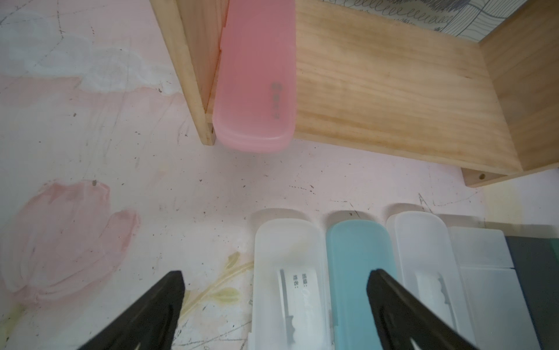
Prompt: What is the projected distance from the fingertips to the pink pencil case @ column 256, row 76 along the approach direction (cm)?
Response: 14 cm

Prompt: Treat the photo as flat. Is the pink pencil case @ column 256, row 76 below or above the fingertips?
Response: Above

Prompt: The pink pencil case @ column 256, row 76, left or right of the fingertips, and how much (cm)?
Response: Left 2 cm

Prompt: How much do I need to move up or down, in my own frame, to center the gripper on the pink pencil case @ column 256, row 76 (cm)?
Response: Up 8 cm

